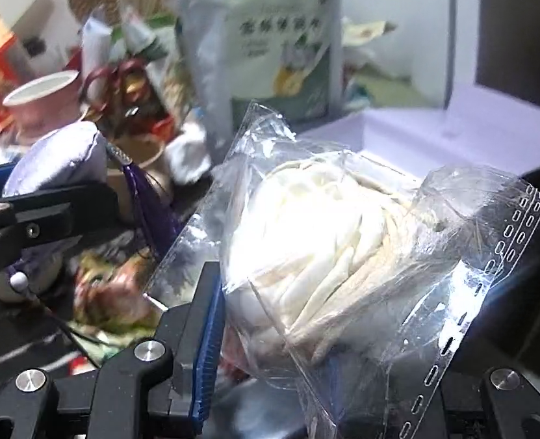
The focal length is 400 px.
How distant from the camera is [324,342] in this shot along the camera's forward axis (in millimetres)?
85

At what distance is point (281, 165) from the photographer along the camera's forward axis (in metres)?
0.125

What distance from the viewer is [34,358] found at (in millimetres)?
303

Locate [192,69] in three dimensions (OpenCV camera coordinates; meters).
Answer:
(-0.086, -0.163, 0.412)

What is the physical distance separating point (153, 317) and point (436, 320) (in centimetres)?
27.9

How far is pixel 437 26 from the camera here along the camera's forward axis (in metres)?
0.567

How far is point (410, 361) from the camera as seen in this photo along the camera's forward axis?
7.3 cm

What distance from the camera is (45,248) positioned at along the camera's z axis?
0.137 m

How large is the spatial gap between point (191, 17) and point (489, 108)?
0.464m

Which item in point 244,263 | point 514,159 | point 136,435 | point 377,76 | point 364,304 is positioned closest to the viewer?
point 136,435

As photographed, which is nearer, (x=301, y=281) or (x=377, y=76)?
(x=301, y=281)

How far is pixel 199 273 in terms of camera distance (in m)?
0.113

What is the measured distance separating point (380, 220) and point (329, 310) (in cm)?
2.5

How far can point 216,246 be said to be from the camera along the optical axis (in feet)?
0.380

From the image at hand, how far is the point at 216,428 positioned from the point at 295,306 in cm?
21.2

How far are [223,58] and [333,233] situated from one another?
1.197 ft

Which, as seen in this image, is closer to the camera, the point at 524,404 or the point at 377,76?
the point at 524,404

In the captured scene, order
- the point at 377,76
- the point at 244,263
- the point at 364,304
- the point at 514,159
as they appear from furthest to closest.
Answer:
the point at 377,76 → the point at 514,159 → the point at 244,263 → the point at 364,304

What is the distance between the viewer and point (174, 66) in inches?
21.46

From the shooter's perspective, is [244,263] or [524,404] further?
[244,263]

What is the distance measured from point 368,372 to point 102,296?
0.272m

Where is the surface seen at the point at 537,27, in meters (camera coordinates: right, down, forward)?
(0.621, -0.417, 0.692)

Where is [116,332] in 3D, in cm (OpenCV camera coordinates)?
(-12.6, 9.7, 30.8)
